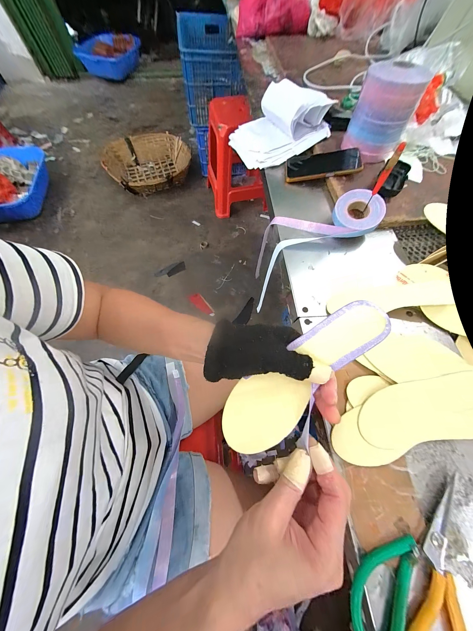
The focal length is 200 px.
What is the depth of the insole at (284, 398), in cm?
19.9
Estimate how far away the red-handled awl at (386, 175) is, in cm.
35.9
